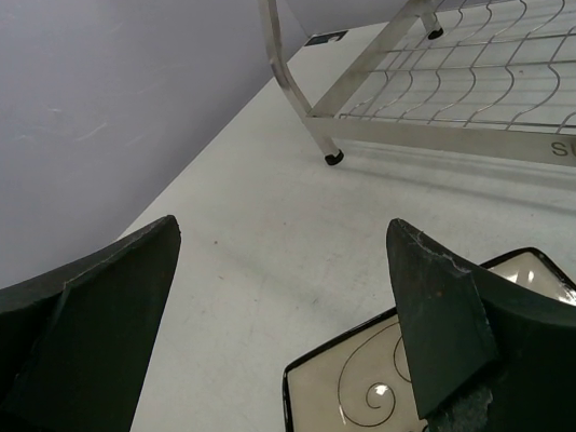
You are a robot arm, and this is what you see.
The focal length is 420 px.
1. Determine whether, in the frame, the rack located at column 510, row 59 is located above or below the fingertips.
Above.
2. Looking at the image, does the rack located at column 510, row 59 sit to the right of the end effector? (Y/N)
Y.
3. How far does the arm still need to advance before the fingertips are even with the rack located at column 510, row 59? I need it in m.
0.328 m.
